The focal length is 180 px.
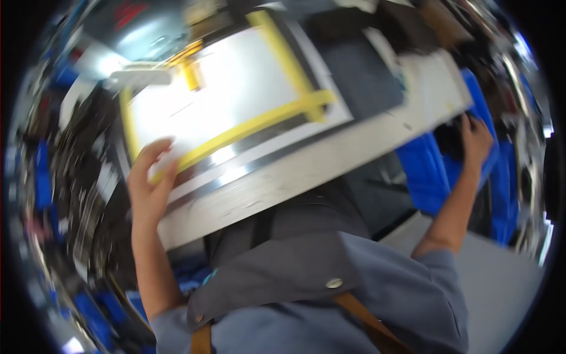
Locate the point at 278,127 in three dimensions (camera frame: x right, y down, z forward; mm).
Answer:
(-7, -85, 284)

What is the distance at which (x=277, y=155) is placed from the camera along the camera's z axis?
0.962 feet

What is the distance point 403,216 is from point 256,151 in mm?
1190

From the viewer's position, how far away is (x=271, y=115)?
279mm

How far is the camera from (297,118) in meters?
0.280

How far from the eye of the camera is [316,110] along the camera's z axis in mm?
280

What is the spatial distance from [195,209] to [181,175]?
0.216 ft

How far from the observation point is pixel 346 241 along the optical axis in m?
0.207

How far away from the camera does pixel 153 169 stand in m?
0.258

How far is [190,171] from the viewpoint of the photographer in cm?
28.6

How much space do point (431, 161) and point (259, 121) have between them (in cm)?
44.0

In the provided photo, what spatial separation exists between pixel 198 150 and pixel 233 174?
0.239ft

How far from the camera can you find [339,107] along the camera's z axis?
0.278 meters

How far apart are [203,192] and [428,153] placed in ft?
1.732

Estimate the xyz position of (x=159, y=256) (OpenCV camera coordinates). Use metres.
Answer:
(-0.203, 0.126, 0.228)

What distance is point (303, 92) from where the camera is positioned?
0.277 metres

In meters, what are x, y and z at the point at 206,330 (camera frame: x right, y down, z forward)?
(-0.091, 0.179, 0.146)
